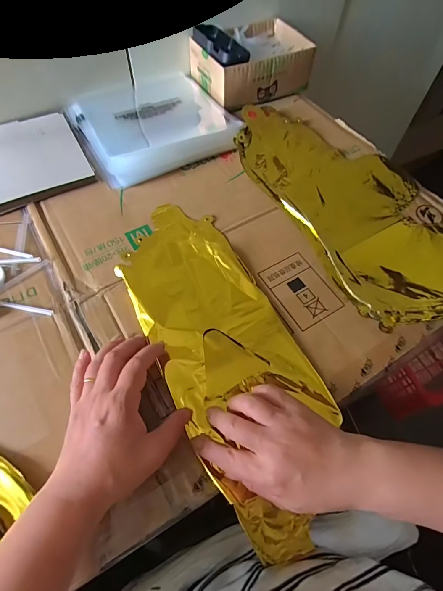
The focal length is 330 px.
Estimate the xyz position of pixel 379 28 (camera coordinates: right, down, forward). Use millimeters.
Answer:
(587, -992, 1228)

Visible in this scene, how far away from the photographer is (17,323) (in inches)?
14.62

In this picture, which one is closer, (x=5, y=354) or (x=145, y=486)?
(x=145, y=486)

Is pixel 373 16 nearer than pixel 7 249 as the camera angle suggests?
No

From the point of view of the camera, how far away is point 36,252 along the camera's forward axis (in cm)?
42.0

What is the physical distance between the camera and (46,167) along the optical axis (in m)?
0.490

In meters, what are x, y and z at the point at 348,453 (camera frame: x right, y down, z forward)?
(0.103, 0.128, 0.268)

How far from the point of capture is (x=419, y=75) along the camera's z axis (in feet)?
3.870

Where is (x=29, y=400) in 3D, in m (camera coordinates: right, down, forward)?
(-0.190, 0.104, 0.328)

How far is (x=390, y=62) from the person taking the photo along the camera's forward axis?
125.6cm

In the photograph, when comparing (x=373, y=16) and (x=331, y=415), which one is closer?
(x=331, y=415)

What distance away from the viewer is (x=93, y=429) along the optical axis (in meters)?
0.266

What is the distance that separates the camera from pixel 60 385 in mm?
337

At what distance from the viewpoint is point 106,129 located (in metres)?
0.522

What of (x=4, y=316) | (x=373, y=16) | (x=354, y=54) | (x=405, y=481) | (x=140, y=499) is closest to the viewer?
(x=405, y=481)

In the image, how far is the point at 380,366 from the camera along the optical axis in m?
0.361

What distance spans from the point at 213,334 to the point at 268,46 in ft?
1.937

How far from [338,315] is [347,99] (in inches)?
57.90

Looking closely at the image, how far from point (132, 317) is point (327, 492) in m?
0.251

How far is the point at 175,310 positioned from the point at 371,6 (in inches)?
58.18

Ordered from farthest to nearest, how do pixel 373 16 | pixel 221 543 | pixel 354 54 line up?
pixel 354 54 → pixel 373 16 → pixel 221 543

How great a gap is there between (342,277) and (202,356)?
0.201 metres

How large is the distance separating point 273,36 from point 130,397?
0.707 metres
